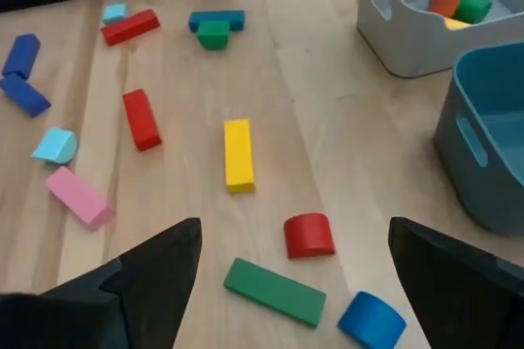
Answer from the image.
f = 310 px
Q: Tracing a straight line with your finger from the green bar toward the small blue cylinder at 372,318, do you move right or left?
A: right
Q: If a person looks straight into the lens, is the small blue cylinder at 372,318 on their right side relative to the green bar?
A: no
